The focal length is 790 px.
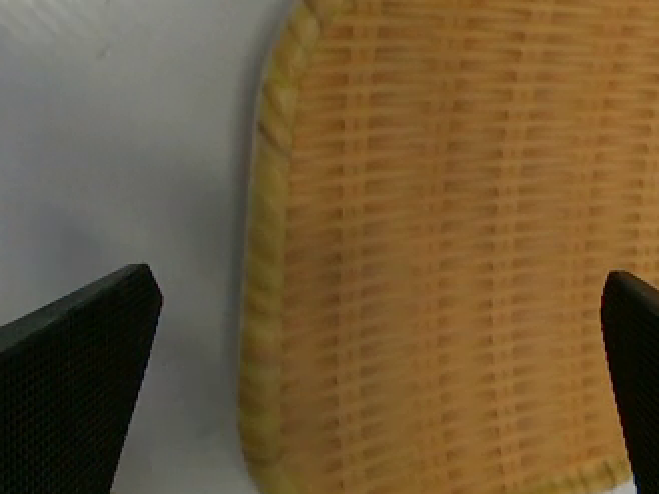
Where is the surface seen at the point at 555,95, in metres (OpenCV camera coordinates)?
(0.076, -0.051, 0.255)

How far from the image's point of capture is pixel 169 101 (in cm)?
21.6

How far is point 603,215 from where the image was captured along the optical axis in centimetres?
27.6

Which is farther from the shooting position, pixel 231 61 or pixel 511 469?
pixel 511 469

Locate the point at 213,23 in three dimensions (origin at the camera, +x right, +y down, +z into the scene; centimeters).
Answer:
(-3.2, -6.2, 21.5)

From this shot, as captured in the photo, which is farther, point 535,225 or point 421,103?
point 535,225

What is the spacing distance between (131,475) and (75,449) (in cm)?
12.6

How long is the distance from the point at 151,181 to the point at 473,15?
0.106 meters

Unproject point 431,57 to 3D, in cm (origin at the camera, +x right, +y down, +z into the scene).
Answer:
(3.1, -5.7, 23.0)

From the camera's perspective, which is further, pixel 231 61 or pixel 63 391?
pixel 231 61

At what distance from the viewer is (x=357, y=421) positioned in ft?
0.826

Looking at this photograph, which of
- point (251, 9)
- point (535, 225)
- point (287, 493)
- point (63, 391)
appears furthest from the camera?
point (535, 225)

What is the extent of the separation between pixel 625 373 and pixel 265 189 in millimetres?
113

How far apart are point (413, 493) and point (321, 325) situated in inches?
2.81

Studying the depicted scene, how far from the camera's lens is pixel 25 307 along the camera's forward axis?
0.706 feet

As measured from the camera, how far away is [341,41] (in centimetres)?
21.3

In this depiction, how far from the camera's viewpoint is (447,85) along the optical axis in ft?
0.778

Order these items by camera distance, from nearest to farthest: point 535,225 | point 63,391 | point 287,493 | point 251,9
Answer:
point 63,391 < point 251,9 < point 287,493 < point 535,225

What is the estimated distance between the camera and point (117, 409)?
5.46 inches

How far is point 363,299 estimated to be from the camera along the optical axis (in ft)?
0.796

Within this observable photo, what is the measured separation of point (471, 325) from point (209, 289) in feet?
0.294

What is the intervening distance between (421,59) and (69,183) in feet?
0.342

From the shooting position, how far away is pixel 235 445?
0.252 metres
